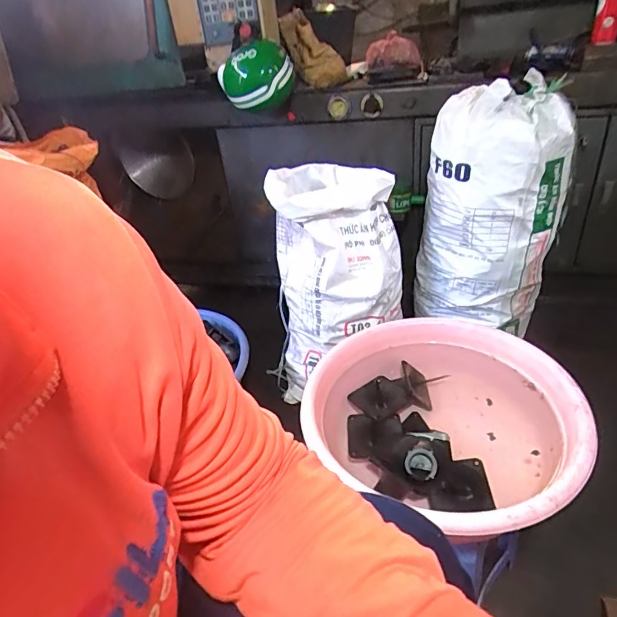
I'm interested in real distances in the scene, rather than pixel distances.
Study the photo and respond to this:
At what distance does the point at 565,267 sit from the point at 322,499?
1624 millimetres

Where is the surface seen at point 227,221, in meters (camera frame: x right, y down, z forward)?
(-0.405, -0.435, 2.221)

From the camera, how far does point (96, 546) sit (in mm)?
182

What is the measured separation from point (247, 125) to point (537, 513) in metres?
1.642

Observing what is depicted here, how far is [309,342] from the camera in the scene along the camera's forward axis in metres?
1.410

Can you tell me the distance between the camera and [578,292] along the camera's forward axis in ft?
5.367

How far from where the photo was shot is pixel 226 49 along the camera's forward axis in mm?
1579

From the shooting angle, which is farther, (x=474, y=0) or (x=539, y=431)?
(x=474, y=0)

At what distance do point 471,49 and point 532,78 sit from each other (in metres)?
0.573

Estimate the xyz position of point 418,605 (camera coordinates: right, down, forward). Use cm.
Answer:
(6.0, 16.3, 24.3)

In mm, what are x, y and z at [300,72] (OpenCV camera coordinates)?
(-30, -931, 1751)

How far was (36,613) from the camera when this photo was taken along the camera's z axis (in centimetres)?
15.9

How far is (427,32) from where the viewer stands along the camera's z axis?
220.3 centimetres

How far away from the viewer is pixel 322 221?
4.227 ft

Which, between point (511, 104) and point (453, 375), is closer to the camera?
point (453, 375)

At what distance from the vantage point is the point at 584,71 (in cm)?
139.8

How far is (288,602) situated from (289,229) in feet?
3.763

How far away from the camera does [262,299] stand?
86.70 inches

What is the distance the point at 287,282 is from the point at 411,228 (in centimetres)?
45.3

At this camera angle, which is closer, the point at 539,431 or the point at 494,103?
the point at 539,431

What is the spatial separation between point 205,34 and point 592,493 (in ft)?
6.694

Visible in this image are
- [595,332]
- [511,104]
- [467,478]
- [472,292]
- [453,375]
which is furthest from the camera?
[595,332]

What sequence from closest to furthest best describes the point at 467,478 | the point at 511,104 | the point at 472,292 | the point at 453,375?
the point at 467,478 < the point at 453,375 < the point at 511,104 < the point at 472,292
